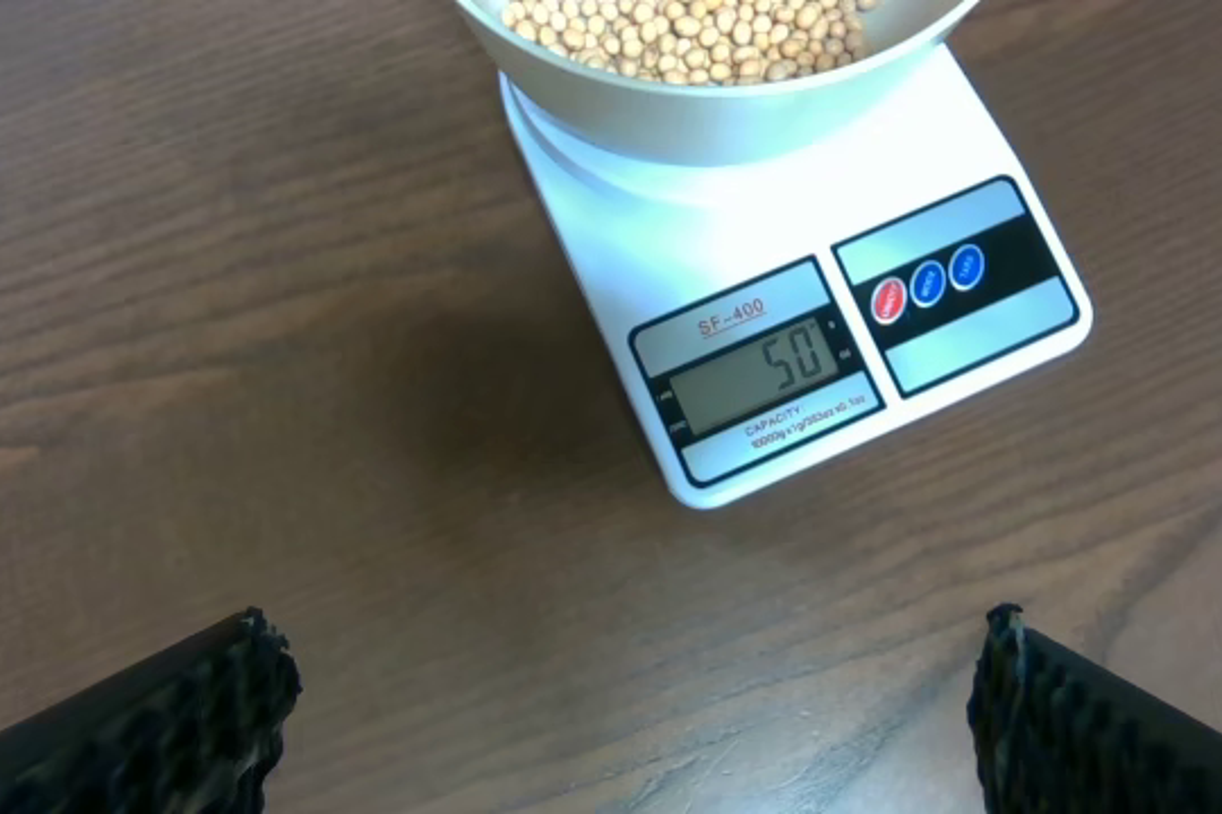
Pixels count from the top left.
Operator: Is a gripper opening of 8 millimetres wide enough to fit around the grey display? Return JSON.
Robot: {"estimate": false}
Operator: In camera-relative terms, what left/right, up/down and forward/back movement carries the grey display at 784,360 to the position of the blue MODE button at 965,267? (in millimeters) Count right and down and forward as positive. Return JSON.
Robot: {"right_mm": 60, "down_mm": -31, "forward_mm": 5}
